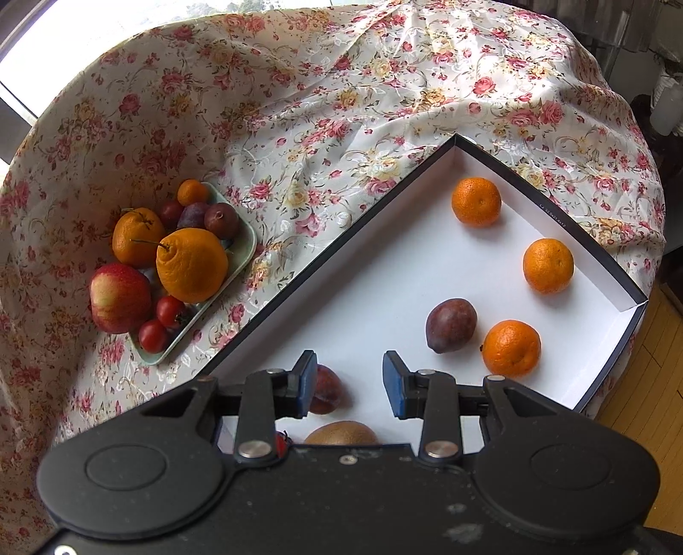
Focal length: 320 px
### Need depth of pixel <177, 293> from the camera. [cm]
Estimated at 25.0 cm.

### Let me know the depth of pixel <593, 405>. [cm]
That's 19.1 cm.

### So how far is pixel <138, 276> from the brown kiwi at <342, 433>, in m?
The distance is about 0.248 m.

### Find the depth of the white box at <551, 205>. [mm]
Estimated at 202 mm.

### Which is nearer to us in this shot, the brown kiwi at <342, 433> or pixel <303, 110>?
The brown kiwi at <342, 433>, by the look of it.

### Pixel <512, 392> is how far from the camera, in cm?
Approximately 7.8 cm.

